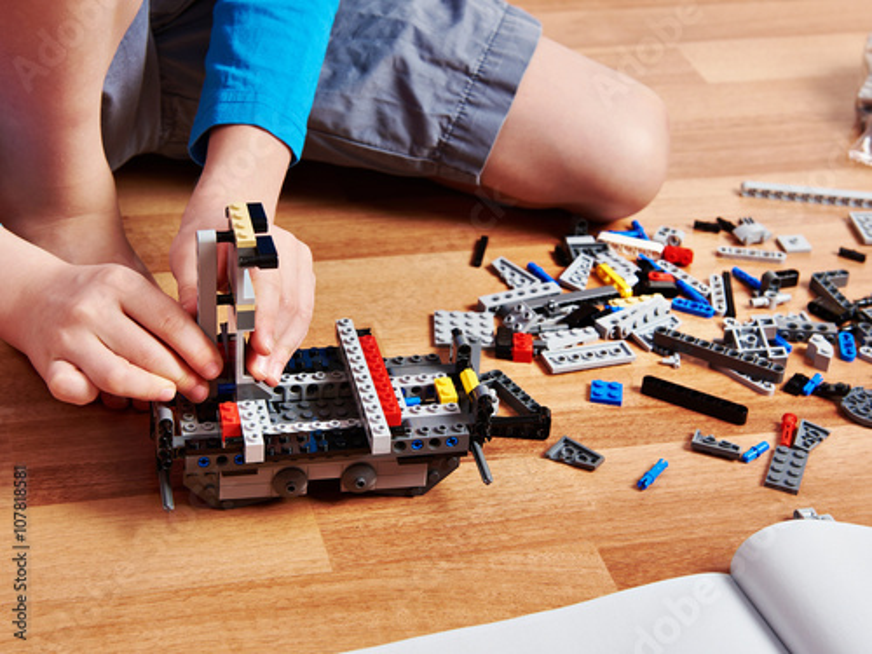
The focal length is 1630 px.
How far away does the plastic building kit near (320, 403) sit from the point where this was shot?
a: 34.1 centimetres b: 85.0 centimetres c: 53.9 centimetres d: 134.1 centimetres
b
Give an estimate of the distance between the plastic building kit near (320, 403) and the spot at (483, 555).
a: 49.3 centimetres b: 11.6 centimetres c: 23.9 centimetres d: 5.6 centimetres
b
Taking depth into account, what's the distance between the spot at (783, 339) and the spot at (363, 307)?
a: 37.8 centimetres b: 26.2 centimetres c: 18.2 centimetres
b
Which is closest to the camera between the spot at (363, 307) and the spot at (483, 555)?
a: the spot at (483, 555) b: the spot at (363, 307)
a
